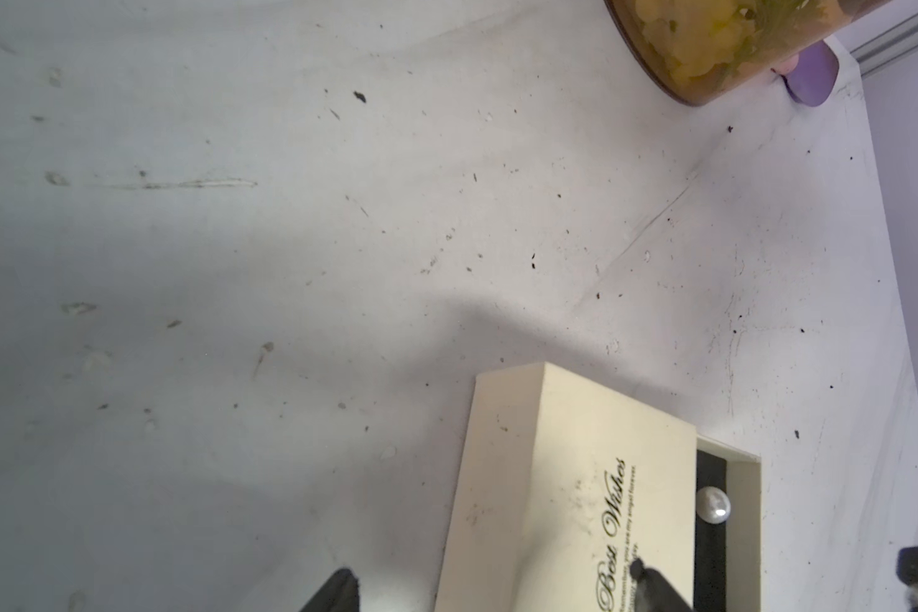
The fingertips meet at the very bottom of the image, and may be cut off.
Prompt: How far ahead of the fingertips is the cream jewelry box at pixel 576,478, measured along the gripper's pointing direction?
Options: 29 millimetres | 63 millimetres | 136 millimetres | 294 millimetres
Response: 29 millimetres

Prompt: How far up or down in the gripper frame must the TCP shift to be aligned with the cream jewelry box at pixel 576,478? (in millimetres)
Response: 5 millimetres up.

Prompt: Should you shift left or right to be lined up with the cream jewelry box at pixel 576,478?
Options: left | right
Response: right

